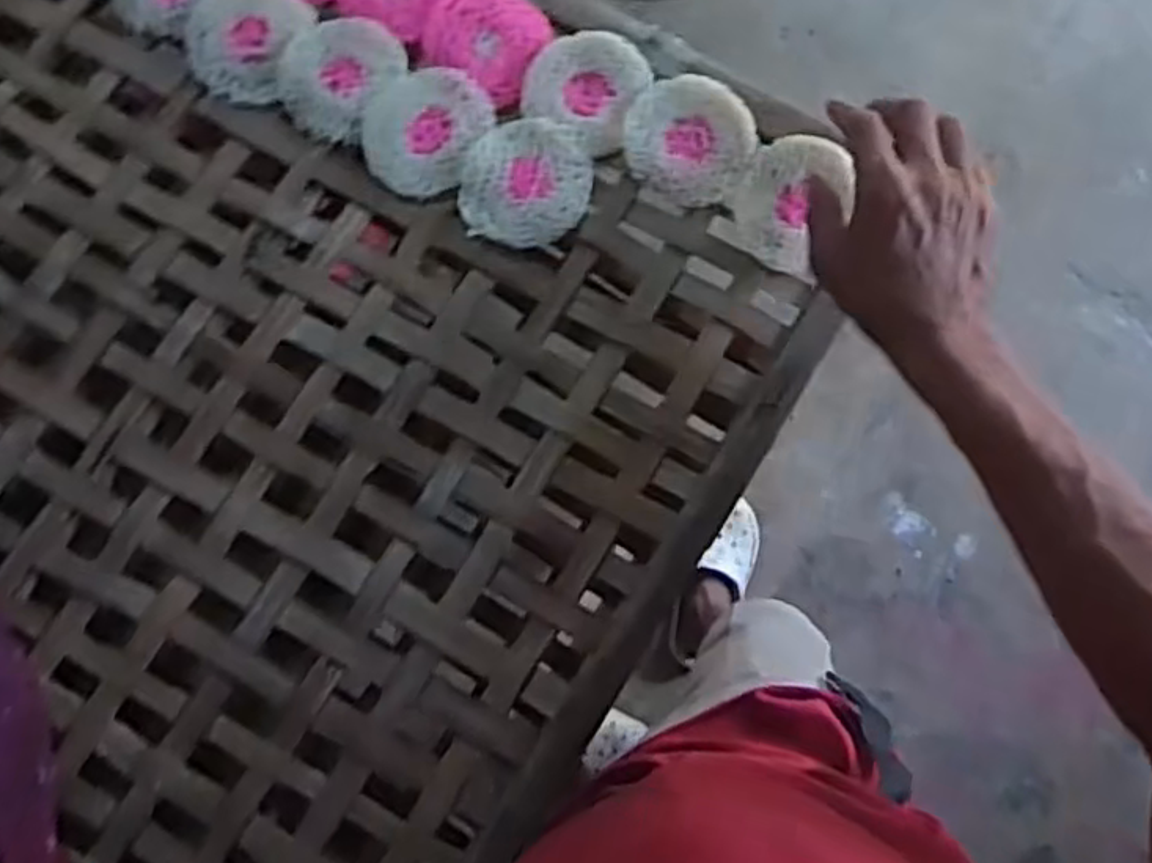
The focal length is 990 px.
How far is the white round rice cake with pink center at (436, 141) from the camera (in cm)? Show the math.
Opposite edges: (361, 124), (494, 124)
Real size ≈ 8.1 cm
Size in pixels = 494 − 361 = 133 px
Depth = focal length × real size / size in pixels = 990 × 8.1 / 133 = 60.3 cm
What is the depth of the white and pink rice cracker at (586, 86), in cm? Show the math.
Opposite edges: (524, 75), (621, 132)
Real size ≈ 6.8 cm
Size in pixels = √((621 − 524)² + (132 − 75)²) = 113 px
Depth = focal length × real size / size in pixels = 990 × 6.8 / 113 = 59.6 cm
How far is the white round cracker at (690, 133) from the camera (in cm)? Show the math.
Opposite edges: (620, 140), (759, 140)
Real size ≈ 8.4 cm
Size in pixels = 759 − 620 = 139 px
Depth = focal length × real size / size in pixels = 990 × 8.4 / 139 = 59.8 cm
